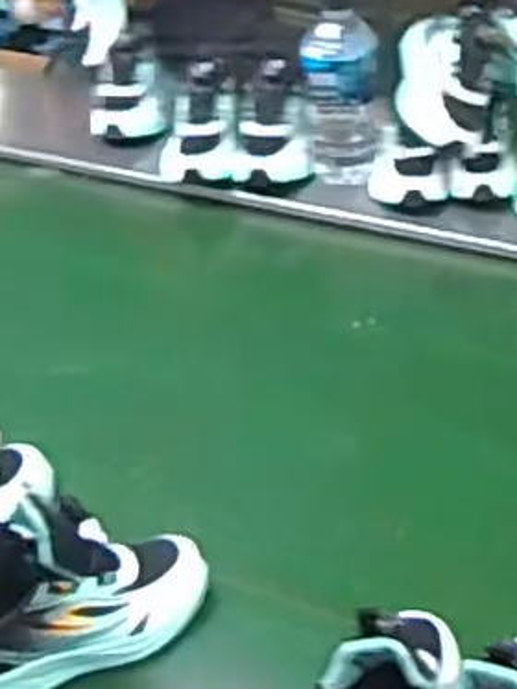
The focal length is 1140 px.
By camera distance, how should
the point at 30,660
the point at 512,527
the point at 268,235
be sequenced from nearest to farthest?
the point at 30,660
the point at 512,527
the point at 268,235

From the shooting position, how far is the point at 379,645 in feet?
2.09

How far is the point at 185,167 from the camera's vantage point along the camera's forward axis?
1.35m

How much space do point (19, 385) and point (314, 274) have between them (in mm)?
379

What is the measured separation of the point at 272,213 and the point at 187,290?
6.16 inches

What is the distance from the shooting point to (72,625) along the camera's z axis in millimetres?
779

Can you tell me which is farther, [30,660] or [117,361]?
[117,361]

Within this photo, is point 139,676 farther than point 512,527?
No

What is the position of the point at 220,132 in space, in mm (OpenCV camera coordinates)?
(-41, -245, 1373)

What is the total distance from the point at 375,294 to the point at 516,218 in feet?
0.61

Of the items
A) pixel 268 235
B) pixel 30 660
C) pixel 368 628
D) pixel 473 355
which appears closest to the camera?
pixel 368 628

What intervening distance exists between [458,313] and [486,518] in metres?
0.46

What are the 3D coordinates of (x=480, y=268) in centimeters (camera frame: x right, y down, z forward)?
(25.3, -8.6, 129.3)

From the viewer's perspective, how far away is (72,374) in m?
1.19

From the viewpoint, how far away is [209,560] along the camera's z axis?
874mm

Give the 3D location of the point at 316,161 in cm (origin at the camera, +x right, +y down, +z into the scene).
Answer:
(6.8, -20.6, 132.6)

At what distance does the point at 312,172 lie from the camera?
4.351ft

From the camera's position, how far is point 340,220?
1308mm

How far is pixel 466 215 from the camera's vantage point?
4.180 feet

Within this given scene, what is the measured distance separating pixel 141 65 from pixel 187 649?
35.27 inches

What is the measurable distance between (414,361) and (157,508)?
0.36 m

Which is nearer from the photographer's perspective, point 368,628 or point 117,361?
point 368,628

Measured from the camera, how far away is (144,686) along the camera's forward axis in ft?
2.59
